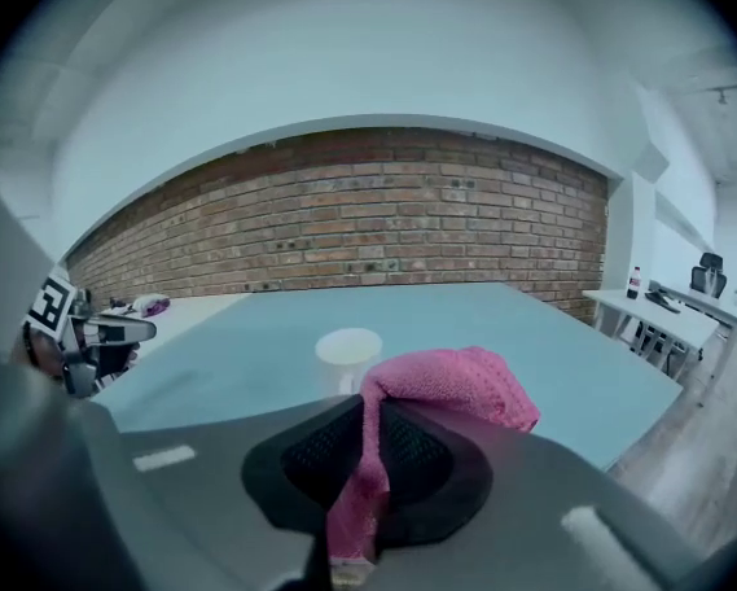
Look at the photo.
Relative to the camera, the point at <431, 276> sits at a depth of 82.3 cm.
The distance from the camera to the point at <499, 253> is 77.7 cm.
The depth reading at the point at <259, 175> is 72.4 cm.
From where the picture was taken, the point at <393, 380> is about 9.6 cm away.
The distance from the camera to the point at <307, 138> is 67.7 cm.
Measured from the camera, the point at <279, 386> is 27.4 cm away.
